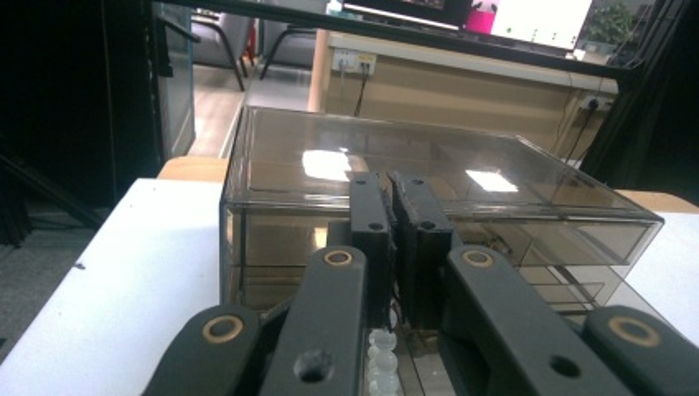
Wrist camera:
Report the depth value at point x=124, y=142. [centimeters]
119.6cm
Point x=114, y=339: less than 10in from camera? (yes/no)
Yes
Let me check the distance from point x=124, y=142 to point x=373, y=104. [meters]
0.905m
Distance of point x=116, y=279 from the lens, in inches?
9.2in
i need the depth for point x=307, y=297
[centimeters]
6.2cm
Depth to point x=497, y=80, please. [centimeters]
144.8cm
